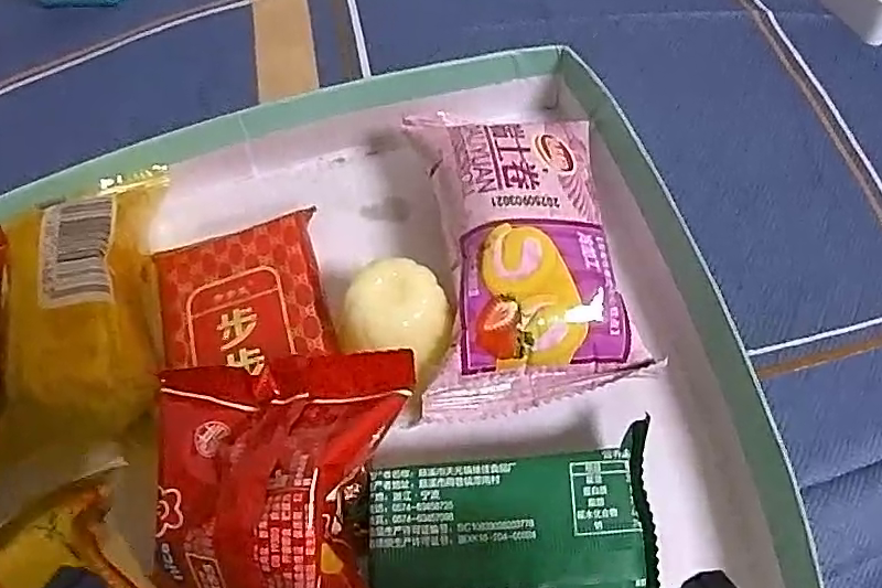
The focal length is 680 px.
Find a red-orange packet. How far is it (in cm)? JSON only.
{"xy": [259, 564], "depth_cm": 13.5}
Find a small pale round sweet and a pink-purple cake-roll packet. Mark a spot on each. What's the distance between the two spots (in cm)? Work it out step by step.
Small pale round sweet: pixel (394, 306), depth ~ 17.3 cm
Pink-purple cake-roll packet: pixel (540, 316), depth ~ 16.9 cm
Difference across the image ~ 3.7 cm
Depth difference = 17.3 - 16.9 = 0.4 cm
Total distance = sqrt(difference across the image**2 + depth difference**2) = sqrt(3.7**2 + 0.4**2) = 3.7 cm
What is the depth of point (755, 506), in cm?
16.5
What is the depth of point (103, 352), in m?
0.178
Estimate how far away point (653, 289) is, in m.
0.202
